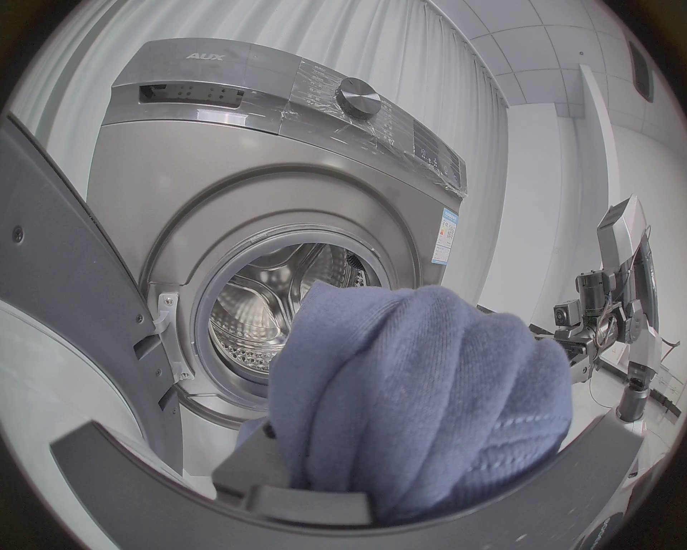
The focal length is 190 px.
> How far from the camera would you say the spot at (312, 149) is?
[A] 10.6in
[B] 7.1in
B
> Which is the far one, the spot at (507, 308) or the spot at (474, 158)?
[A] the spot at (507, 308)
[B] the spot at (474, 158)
A
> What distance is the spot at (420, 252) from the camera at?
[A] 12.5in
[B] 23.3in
A
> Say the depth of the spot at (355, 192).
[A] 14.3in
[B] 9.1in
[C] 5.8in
B
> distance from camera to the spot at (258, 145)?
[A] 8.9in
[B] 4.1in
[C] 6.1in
C
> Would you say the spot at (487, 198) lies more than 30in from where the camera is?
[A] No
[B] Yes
B
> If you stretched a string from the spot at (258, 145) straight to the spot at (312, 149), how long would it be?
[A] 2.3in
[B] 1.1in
A
